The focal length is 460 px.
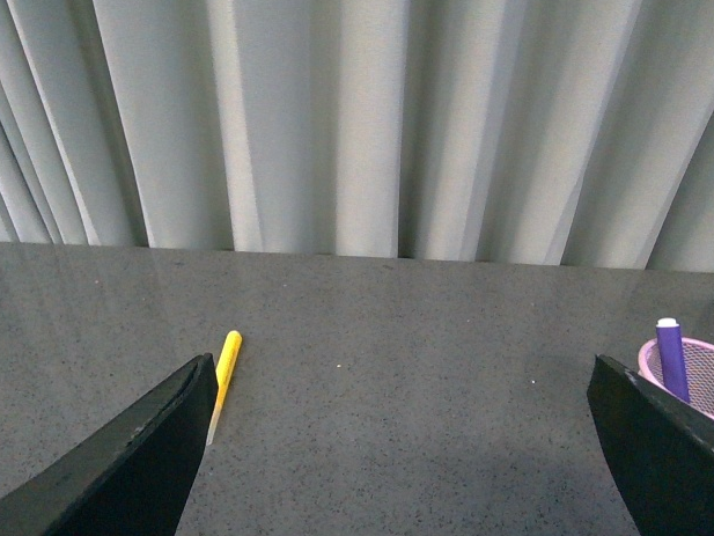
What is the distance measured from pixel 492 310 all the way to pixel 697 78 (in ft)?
1.173

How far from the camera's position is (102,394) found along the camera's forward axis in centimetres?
42.3

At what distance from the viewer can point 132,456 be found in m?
0.068

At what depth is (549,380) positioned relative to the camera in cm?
46.4

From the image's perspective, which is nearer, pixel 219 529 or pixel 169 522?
pixel 169 522

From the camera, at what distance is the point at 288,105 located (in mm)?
573

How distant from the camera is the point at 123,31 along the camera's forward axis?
511 millimetres

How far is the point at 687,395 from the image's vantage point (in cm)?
34.9

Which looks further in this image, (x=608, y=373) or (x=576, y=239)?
(x=576, y=239)

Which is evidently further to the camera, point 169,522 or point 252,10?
point 252,10

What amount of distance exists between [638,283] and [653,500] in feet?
2.153

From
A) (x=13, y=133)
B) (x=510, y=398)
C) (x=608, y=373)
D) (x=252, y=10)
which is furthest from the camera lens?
(x=13, y=133)

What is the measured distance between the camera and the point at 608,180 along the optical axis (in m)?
0.642

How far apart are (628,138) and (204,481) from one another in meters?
0.635

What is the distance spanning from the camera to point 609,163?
0.629 metres

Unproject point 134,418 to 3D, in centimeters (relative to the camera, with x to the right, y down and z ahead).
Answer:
(-3.7, 2.5, 7.6)

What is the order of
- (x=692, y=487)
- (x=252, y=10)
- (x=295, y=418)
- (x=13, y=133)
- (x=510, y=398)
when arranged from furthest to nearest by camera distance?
(x=13, y=133) → (x=252, y=10) → (x=510, y=398) → (x=295, y=418) → (x=692, y=487)

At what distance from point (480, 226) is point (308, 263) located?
0.251m

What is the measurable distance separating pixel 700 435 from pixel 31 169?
0.731 metres

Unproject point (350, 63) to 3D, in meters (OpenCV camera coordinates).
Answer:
(-0.008, -0.236, 0.536)

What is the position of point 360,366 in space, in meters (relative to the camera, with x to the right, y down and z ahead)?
(0.004, 0.100, 0.468)

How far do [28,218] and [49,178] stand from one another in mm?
87

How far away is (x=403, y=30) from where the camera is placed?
515mm
